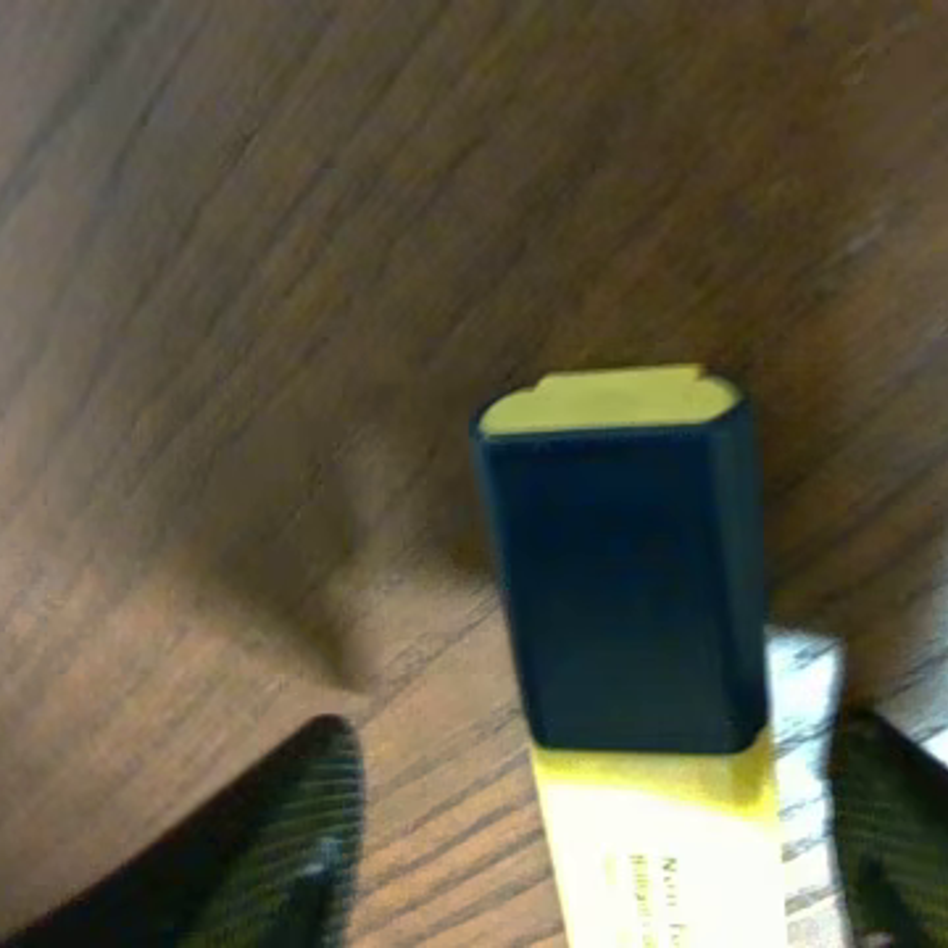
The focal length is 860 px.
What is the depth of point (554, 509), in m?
0.07
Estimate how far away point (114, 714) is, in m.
0.12
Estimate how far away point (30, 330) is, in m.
0.09
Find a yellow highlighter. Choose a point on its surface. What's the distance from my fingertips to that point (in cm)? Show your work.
Where the fingertips would meet: at (585, 784), depth ~ 9.5 cm
Yellow highlighter: at (614, 448), depth ~ 6.9 cm
Ahead = object depth - fingertip depth = 6.9 - 9.5 = -2.6 cm
Right of the fingertips ~ 0.2 cm
Down from the fingertips ~ -3.7 cm
Straight-line distance = sqrt(ahead**2 + right**2 + down**2) = sqrt((-2.6)**2 + 0.2**2 + (-3.7)**2) = 4.5 cm
